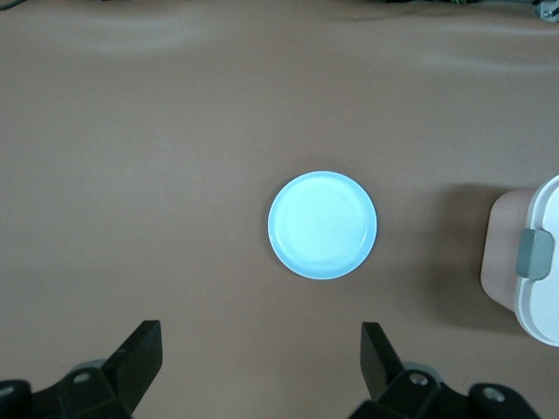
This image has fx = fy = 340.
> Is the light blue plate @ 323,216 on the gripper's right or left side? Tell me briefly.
Looks like right.
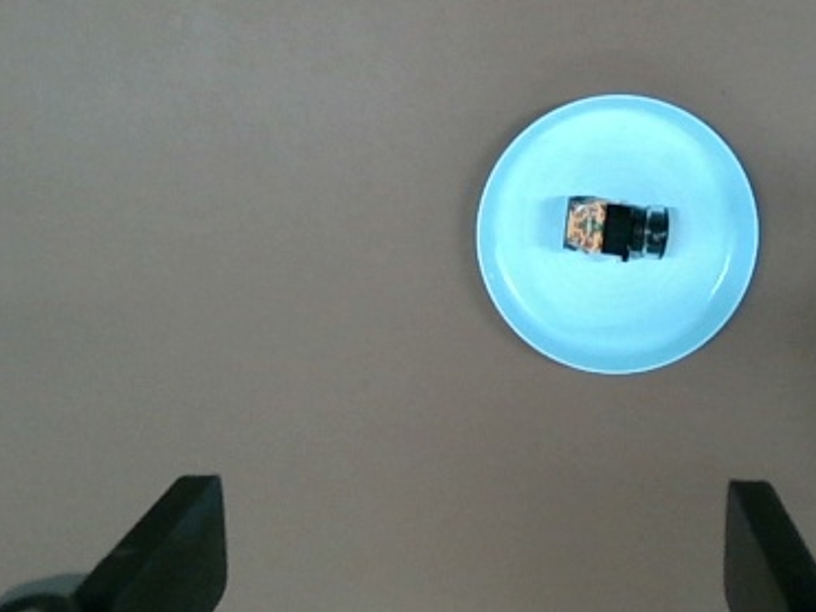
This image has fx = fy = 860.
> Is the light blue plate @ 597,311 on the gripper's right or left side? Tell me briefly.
Looks like right.
